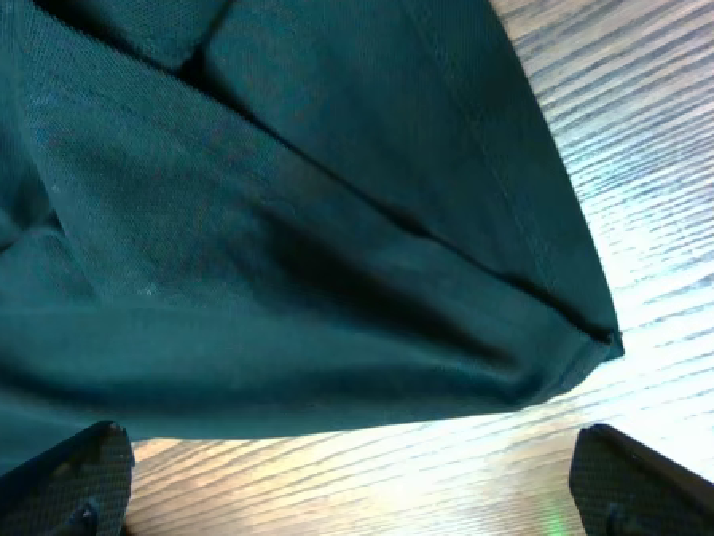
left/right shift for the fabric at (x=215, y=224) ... Left by 0.048 m
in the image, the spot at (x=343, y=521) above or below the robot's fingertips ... Below
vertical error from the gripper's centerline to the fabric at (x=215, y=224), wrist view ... Up by 0.007 m
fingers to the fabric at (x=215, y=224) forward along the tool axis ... 0.099 m
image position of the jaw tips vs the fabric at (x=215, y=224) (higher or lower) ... Lower
